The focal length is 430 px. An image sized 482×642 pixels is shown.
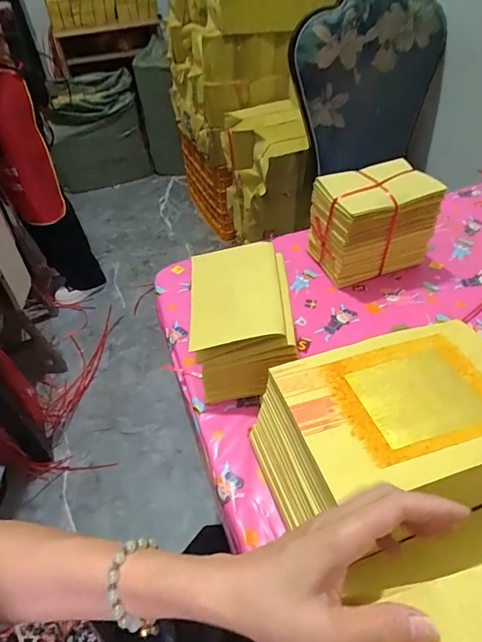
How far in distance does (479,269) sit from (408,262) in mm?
123

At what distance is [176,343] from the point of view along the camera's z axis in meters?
0.62

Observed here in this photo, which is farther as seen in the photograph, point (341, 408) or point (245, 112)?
point (245, 112)

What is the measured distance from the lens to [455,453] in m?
0.35

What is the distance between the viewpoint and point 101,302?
1842 millimetres

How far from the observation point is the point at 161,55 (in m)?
1.99

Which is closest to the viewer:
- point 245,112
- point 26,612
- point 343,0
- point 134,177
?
point 26,612

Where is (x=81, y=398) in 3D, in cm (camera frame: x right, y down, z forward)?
(-54.0, 26.1, 143.7)

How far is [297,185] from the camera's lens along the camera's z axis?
1.54 meters

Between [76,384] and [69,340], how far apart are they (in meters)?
0.28

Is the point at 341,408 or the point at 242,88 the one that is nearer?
the point at 341,408

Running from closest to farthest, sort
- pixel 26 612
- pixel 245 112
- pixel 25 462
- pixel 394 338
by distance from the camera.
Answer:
pixel 26 612 < pixel 394 338 < pixel 25 462 < pixel 245 112

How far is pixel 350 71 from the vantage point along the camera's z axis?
45.34 inches

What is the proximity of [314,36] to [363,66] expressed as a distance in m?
0.18

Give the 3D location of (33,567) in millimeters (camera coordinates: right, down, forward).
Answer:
(-142, 169, 291)

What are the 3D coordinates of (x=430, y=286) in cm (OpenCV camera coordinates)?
(30.2, -5.5, 67.7)

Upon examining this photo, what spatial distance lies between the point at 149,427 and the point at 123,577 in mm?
1162

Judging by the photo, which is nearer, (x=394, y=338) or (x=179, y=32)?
(x=394, y=338)

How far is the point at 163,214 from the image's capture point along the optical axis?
2.27m

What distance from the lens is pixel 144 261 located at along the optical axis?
1966mm

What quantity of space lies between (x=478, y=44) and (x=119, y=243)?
1.69 metres

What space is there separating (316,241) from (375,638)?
57.3 cm

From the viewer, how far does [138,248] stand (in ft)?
6.83
